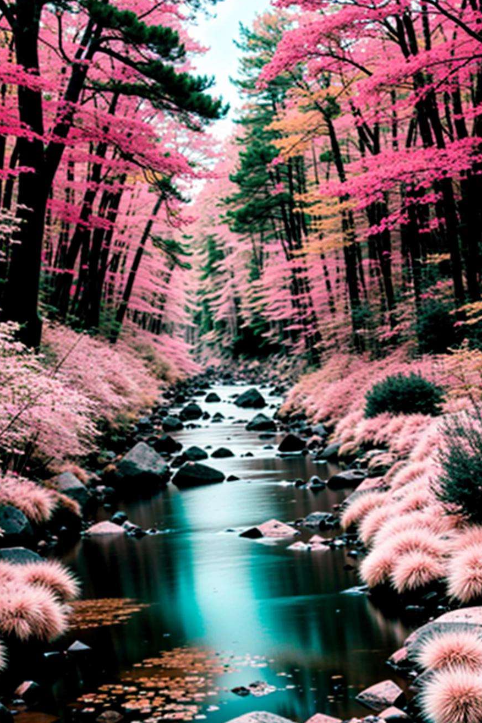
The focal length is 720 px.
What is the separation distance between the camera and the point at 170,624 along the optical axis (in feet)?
23.1

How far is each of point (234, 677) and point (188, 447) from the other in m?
13.7

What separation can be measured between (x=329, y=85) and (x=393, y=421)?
42.8 ft

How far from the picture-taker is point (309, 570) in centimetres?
829

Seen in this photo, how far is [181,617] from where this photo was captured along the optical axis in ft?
23.6

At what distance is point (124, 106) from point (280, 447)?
11493 millimetres

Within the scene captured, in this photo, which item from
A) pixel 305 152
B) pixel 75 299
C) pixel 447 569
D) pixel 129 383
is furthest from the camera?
pixel 305 152

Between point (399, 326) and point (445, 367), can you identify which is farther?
point (399, 326)

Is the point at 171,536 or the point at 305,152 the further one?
the point at 305,152

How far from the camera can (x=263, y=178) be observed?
27.7m

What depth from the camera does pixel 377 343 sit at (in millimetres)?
22055

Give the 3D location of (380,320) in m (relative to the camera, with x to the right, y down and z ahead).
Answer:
(4.19, -1.23, 21.58)

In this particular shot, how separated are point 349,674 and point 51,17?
715 inches

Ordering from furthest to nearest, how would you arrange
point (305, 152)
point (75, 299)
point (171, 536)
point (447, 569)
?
point (305, 152), point (75, 299), point (171, 536), point (447, 569)

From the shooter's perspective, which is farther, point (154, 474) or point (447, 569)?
point (154, 474)

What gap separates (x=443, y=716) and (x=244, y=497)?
8789 millimetres

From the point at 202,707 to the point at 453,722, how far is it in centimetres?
175

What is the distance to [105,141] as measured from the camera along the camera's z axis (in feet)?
43.0

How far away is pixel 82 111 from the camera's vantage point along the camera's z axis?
484 inches

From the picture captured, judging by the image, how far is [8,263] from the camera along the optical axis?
56.7 feet

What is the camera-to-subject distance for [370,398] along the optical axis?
15.4 meters

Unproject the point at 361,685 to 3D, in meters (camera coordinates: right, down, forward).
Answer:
(0.88, 2.38, 5.31)

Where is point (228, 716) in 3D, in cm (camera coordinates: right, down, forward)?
(-9, 244, 496)
